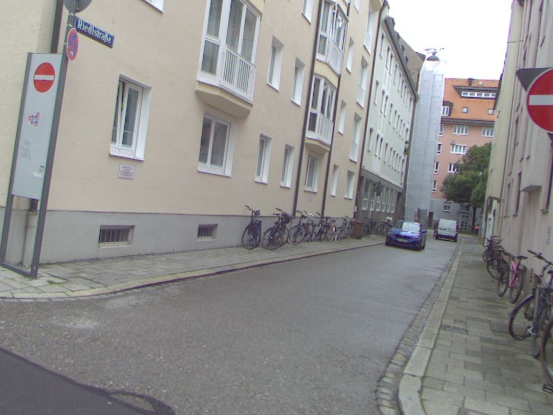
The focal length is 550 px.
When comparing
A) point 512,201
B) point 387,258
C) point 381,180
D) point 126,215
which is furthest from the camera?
point 381,180

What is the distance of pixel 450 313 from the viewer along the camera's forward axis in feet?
32.8

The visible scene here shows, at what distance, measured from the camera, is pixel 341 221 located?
2793 cm

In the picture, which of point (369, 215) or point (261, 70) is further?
point (369, 215)

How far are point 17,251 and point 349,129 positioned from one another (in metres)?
21.4

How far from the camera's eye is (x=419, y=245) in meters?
29.6

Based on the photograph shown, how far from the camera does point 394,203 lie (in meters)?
48.6

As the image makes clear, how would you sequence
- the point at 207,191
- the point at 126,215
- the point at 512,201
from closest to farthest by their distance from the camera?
the point at 126,215, the point at 207,191, the point at 512,201

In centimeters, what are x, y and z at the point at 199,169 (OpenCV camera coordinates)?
(-181, -87, 1279)

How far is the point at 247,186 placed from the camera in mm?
15463

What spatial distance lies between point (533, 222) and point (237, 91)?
7.51m

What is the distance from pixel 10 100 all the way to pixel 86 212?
7.20 ft

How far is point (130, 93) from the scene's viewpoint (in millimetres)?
9972

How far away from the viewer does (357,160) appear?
29.9 m

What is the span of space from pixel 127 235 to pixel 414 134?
150 ft

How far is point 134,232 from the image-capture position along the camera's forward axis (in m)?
10.4

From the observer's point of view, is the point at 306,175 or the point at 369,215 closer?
the point at 306,175

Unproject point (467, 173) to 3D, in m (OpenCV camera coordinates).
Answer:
(25.49, -4.52, 78.89)

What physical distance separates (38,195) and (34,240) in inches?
32.4

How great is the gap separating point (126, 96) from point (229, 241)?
5.89 metres

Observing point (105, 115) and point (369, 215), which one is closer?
point (105, 115)

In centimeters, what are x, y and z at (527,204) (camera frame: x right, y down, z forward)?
(681, -9, 1630)

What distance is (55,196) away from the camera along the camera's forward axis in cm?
805
